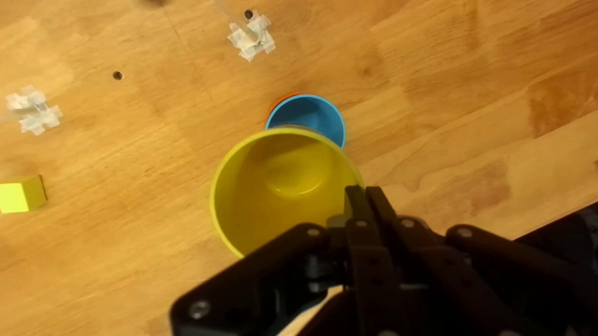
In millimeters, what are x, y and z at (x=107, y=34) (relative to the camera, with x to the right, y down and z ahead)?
(-204, -144, 362)

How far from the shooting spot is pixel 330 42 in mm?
397

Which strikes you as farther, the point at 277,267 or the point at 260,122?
the point at 260,122

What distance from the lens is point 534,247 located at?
1362 millimetres

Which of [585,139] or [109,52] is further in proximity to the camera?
[585,139]

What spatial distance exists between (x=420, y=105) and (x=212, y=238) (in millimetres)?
321

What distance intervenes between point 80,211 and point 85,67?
0.173 meters

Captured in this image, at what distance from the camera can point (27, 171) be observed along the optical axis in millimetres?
395

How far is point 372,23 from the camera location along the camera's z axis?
39.7 cm

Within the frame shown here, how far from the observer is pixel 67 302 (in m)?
0.456

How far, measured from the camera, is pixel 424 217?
49.3 centimetres

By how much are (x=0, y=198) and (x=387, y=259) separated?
17.53 inches

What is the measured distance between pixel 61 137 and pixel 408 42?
0.416m

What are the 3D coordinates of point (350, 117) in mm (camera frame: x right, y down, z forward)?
(63, -66, 430)

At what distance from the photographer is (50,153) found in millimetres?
393

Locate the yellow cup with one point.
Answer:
(281, 196)

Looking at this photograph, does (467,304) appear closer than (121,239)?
Yes

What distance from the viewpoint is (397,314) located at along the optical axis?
75mm
